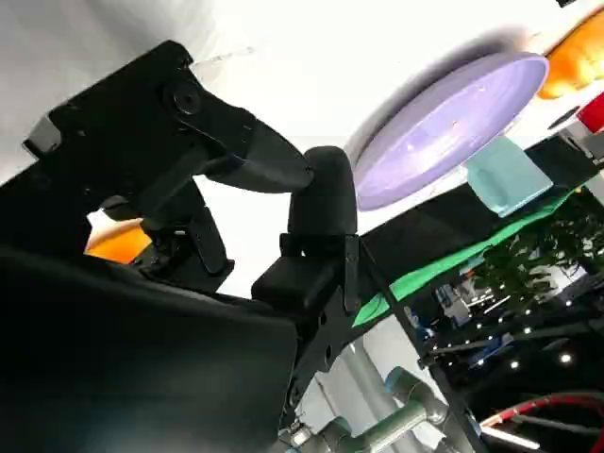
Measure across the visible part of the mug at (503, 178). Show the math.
Physical size ≈ 8.3 cm
Edges: (481, 200), (527, 156)
Size in pixels = sqrt((527 - 481)^2 + (200 - 156)^2) = 64 px
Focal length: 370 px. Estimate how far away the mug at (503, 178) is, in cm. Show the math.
Distance from the camera = focal length * physical size / size in pixels = 370 * 8.3 / 64 = 48.0 cm
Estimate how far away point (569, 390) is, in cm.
443.0
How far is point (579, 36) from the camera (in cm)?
31.8
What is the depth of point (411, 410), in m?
1.306
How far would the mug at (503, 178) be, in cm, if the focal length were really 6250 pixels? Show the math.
Distance from the camera = focal length * physical size / size in pixels = 6250 * 8.3 / 64 = 810.5 cm
